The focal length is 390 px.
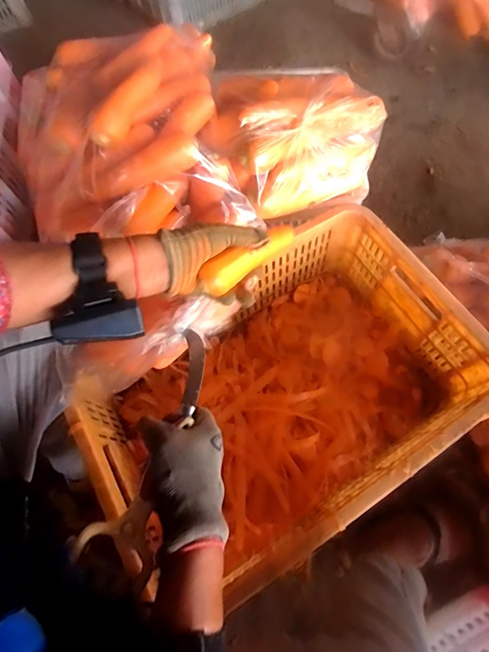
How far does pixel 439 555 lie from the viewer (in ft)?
2.33

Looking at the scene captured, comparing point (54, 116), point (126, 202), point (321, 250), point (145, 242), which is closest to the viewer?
point (145, 242)

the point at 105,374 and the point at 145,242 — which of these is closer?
the point at 145,242

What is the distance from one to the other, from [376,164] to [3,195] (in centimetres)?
87.8

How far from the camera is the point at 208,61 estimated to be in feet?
2.00

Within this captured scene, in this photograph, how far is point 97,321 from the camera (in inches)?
12.78

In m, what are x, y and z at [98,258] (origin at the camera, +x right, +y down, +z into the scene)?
(-0.125, -0.060, 0.337)

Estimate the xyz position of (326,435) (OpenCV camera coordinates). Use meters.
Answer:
(0.129, 0.165, 0.626)

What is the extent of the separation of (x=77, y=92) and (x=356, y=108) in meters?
0.39

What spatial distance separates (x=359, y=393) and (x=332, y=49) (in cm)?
113.3

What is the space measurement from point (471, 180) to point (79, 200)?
3.148 feet

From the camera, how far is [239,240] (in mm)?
405

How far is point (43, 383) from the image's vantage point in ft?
1.54

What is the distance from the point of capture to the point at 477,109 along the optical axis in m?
1.04

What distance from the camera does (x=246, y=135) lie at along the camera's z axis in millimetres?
506

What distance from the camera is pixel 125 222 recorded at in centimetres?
45.2

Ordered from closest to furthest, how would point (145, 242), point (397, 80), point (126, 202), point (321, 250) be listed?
point (145, 242)
point (126, 202)
point (321, 250)
point (397, 80)

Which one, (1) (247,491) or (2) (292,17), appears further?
(2) (292,17)

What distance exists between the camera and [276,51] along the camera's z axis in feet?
4.18

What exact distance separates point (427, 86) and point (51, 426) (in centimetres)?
128.9

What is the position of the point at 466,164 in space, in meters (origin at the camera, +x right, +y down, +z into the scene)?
(0.598, -0.435, 0.984)

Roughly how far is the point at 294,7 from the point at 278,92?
1.30 meters

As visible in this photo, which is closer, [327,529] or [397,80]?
[327,529]
